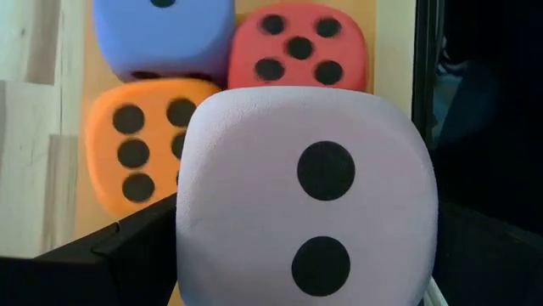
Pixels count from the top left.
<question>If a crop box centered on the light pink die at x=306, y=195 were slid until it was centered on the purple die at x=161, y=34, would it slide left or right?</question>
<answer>Left.</answer>
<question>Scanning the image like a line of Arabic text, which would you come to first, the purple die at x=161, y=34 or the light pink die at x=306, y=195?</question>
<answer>The light pink die.</answer>
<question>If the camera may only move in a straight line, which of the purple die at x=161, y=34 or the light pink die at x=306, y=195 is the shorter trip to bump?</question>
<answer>The light pink die.</answer>
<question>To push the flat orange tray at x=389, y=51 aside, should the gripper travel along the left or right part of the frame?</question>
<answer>Right.</answer>
